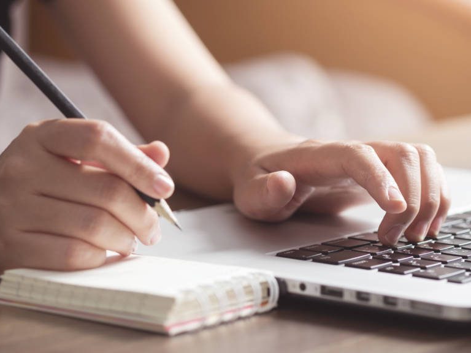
Q: Along the viewing direction, how far away is the keyboard key seen at (340, 257)?
A: 18in B: 26in
A: B
